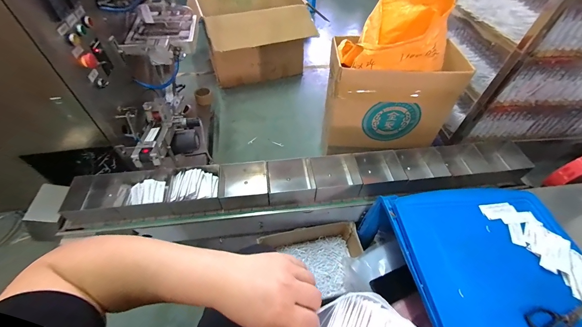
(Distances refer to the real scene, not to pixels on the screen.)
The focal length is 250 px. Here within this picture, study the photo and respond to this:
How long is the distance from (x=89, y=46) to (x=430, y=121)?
1247mm

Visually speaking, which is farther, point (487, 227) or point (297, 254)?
point (297, 254)

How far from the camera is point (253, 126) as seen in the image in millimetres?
1542

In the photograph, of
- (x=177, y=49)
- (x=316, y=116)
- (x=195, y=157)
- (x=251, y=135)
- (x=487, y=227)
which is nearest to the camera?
(x=487, y=227)

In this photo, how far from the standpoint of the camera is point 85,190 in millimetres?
869

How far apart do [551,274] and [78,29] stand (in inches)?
54.42

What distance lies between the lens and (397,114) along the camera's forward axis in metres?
1.028

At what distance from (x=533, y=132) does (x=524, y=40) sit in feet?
2.075

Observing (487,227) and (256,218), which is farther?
(256,218)

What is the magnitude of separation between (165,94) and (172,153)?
0.965 ft

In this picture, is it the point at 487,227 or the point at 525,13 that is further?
the point at 525,13

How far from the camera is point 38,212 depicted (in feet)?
2.813

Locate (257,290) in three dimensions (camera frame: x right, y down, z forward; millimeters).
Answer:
(-33, 125, 251)

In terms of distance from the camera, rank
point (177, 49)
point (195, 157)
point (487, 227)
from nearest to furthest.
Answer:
point (487, 227)
point (177, 49)
point (195, 157)

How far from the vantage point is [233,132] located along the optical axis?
1517mm

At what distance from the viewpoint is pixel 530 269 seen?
0.629 meters

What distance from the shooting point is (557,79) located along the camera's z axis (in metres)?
1.011

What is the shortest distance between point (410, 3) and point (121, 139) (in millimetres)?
1181

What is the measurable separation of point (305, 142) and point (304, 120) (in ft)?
0.678

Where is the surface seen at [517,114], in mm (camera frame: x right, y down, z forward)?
(1043, -226, 1171)

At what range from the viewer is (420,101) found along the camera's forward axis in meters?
1.015

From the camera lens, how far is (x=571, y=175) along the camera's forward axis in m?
1.081

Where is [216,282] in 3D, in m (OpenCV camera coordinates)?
(-0.077, 0.122, 0.262)
